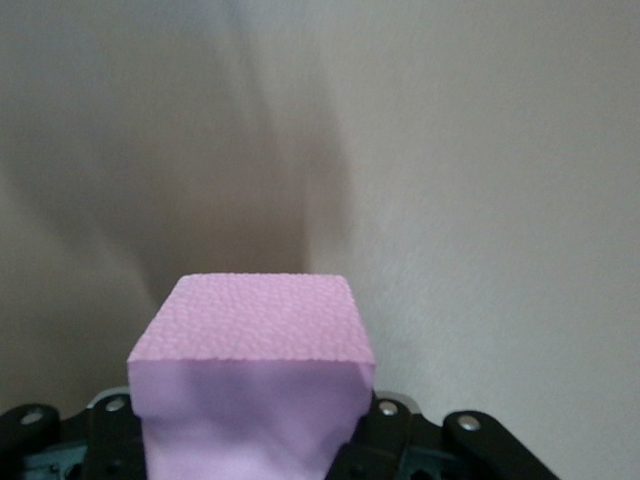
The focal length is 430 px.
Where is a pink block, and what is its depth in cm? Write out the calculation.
Pixel: (252, 366)
Opposite edges: (129, 376), (372, 376)
Span in the image = 372 - 129 = 243 px
Actual span ≈ 5.9 cm
Depth = focal length · actual span / span in the image = 430 · 5.9 / 243 = 10.4 cm
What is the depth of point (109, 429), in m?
0.102
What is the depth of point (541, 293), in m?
0.197
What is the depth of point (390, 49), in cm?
17.1
